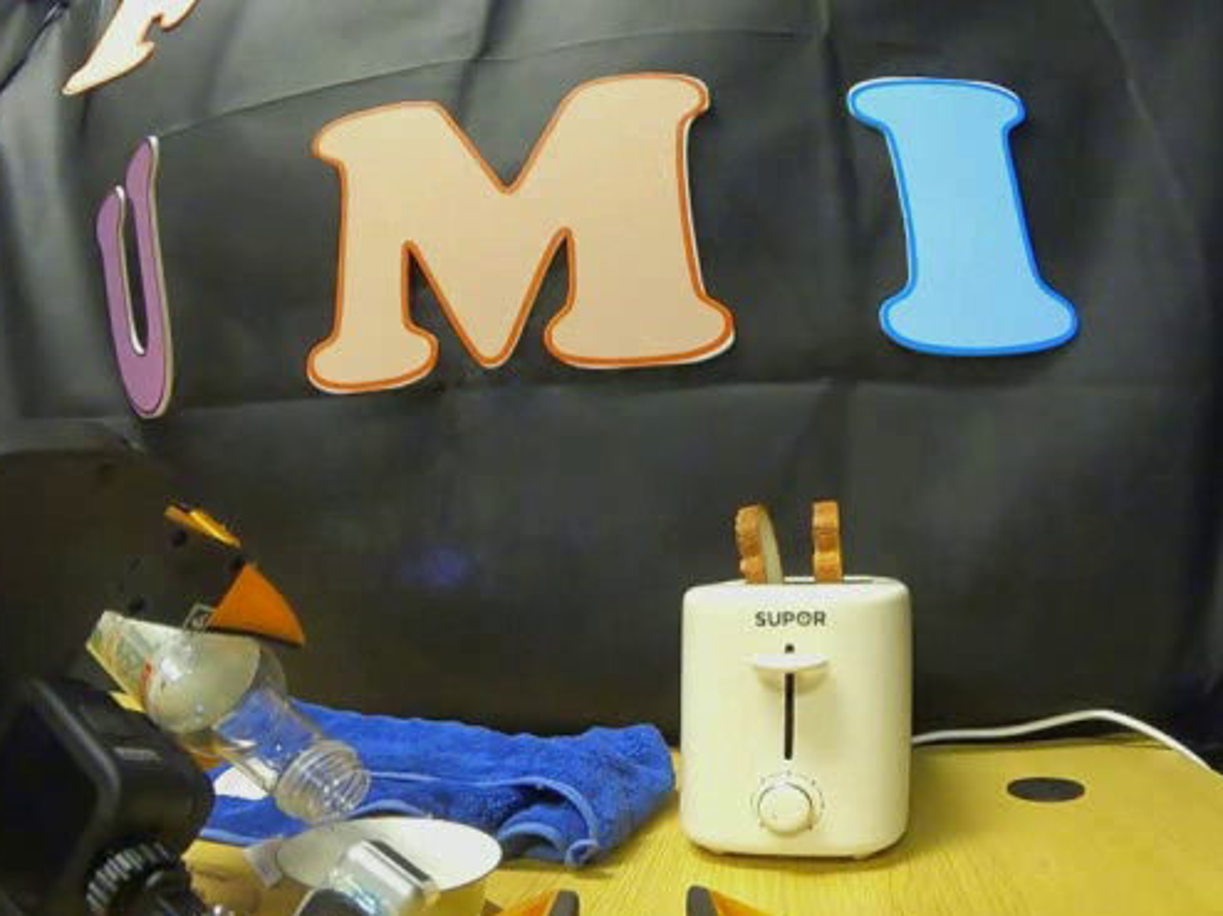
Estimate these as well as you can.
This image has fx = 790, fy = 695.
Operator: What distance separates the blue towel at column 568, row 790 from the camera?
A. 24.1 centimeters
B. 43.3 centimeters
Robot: B.
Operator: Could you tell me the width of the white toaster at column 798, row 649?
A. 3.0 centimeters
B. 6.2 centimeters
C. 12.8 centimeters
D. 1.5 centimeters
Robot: C.
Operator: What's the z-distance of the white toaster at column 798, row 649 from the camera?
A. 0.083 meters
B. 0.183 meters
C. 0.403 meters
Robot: C.
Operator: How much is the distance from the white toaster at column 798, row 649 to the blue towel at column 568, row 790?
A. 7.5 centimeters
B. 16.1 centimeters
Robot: B.
